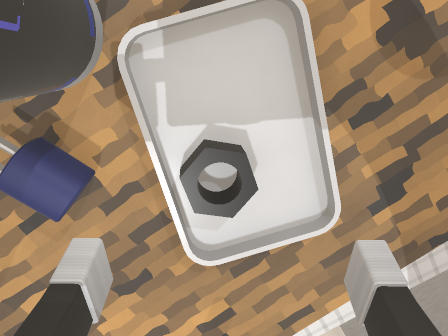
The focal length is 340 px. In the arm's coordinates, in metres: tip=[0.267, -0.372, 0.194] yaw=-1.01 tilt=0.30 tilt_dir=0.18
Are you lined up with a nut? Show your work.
Nut: pixel (223, 198)
Going straight down, the gripper lands at: (211, 173)
Error right in the image ≈ 0.007 m
Error up in the image ≈ -0.011 m
Image right, in the arm's axes = (cos(yaw), sin(yaw)) = (cos(-1.01), sin(-1.01)) = (0.532, -0.847)
Image up, in the arm's axes = (-sin(yaw), cos(yaw)) = (0.847, 0.532)
Move = error right × image right + error up × image up = 0.007 × (0.532, -0.847) + (-0.011) × (0.847, 0.532) = (-0.006, -0.012) m
Goal = tip + move = (0.267, -0.372) + (-0.006, -0.012) = (0.261, -0.384) m
Length of the move = √((-0.006)² + (-0.012)²) = 0.013 m
Lined up (within 0.02 m)? 0.013 < 0.02, so yes
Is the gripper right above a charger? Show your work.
Charger: pixel (39, 175)
Going straight down, the gripper lands at: (211, 173)
Error right in the image ≈ -0.085 m
Error up in the image ≈ 0.012 m
Image right, in the arm's axes = (cos(yaw), sin(yaw)) = (cos(-1.01), sin(-1.01)) = (0.532, -0.847)
Image up, in the arm's axes = (-sin(yaw), cos(yaw)) = (0.847, 0.532)
Move = error right × image right + error up × image up = -0.085 × (0.532, -0.847) + 0.012 × (0.847, 0.532) = (-0.035, 0.078) m
Goal = tip + move = (0.267, -0.372) + (-0.035, 0.078) = (0.232, -0.294) m
Length of the move = √((-0.035)² + 0.078²) = 0.085 m
Lined up (within 0.02 m)? 0.085 ≥ 0.02, so no
